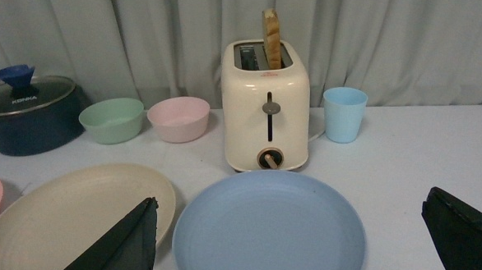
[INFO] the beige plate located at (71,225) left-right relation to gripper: left
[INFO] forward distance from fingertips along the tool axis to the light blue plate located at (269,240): 204 mm
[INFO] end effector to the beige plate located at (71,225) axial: 232 mm
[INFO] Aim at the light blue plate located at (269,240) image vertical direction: down
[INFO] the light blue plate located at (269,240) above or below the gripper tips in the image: below
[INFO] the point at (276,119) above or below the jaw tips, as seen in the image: above
